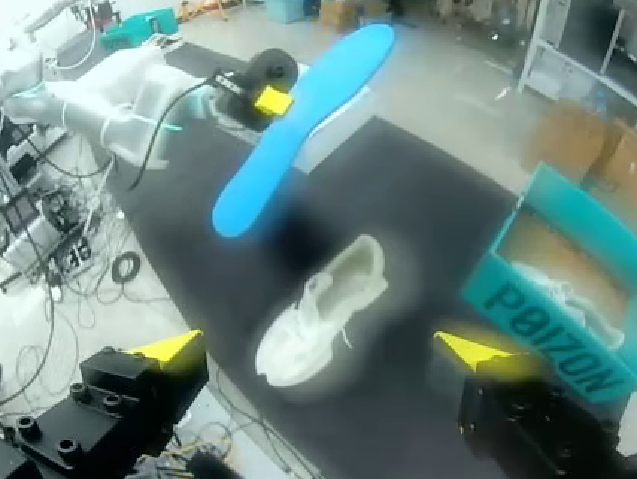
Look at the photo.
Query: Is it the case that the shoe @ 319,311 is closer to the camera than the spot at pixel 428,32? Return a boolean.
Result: true
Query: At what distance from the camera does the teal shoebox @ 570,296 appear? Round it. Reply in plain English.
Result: Close to 41 centimeters.
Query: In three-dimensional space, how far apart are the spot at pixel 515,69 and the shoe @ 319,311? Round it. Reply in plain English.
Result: Roughly 317 centimeters in a straight line.
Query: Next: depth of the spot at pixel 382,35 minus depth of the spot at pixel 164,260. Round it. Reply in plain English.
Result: Approximately -39 centimeters.
